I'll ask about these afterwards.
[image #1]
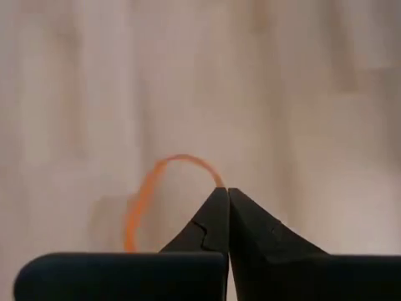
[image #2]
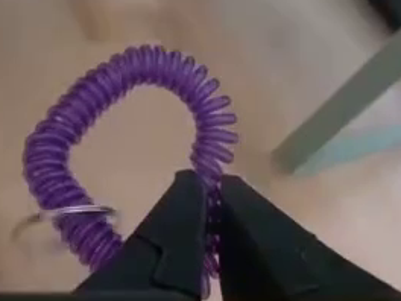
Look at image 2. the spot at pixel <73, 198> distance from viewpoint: 0.106 meters
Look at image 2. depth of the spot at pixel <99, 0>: 0.252 meters
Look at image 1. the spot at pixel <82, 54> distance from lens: 0.232 meters
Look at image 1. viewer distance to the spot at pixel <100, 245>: 0.212 meters
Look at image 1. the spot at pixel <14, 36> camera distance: 0.225 meters
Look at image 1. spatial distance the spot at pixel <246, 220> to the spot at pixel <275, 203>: 0.174 meters
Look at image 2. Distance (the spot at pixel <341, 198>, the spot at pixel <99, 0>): 0.165 meters
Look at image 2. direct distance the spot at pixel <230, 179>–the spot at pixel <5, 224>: 0.094 meters
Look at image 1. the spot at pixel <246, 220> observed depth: 0.075 meters
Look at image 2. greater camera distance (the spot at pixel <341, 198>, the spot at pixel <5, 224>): the spot at pixel <341, 198>
